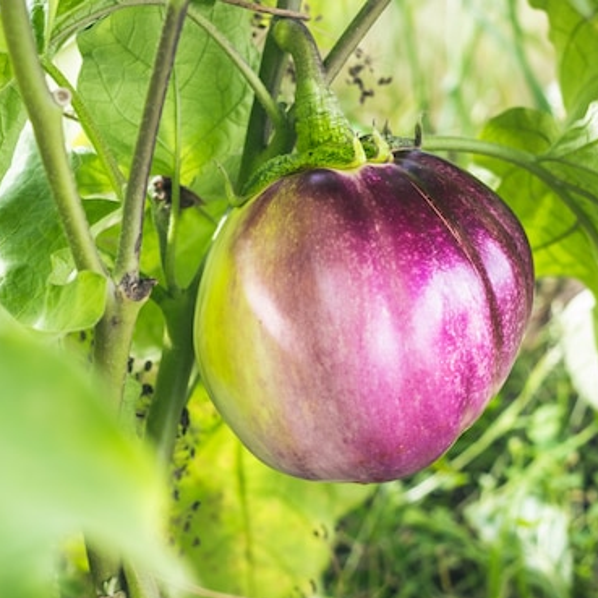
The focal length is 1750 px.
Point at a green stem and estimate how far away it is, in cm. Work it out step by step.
Position in the image: (172, 371)
Opposite edges: (161, 459), (196, 276)
Size in the image = sqrt((196 - 161)**2 + (459 - 276)**2) = 186 px
Real size ~ 6.4 cm
Distance = focal length * real size / size in the image = 1750 * 6.4 / 186 = 60.2 cm
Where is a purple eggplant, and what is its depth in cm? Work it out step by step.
Position in the image: (363, 315)
Opposite edges: (227, 422), (503, 205)
Size in the image = sqrt((503 - 227)**2 + (422 - 205)**2) = 351 px
Real size ~ 10.3 cm
Distance = focal length * real size / size in the image = 1750 * 10.3 / 351 = 51.4 cm
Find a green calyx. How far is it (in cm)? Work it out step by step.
Position in the image: (315, 119)
Opposite edges: (295, 20), (326, 167)
Size in the image = sqrt((326 - 295)**2 + (167 - 20)**2) = 150 px
Real size ~ 4.7 cm
Distance = focal length * real size / size in the image = 1750 * 4.7 / 150 = 54.8 cm
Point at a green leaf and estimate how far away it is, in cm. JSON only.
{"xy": [247, 532], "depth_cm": 79.1}
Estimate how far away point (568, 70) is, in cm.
72.2
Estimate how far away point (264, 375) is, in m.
0.514
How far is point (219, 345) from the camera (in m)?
0.525
